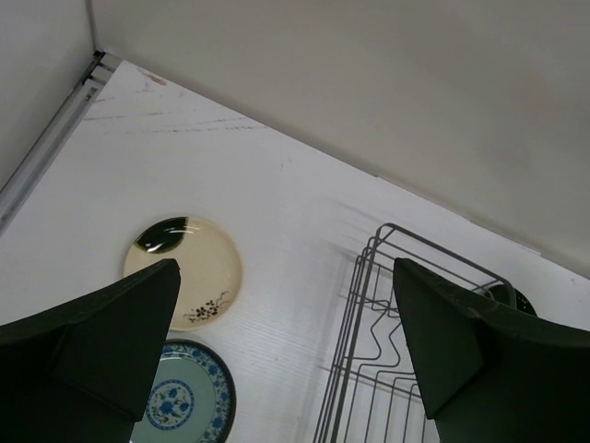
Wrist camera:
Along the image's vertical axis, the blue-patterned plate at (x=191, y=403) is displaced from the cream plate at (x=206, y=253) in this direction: down.
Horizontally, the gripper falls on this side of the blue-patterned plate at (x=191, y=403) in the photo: right
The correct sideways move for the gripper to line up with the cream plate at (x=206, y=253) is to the left.
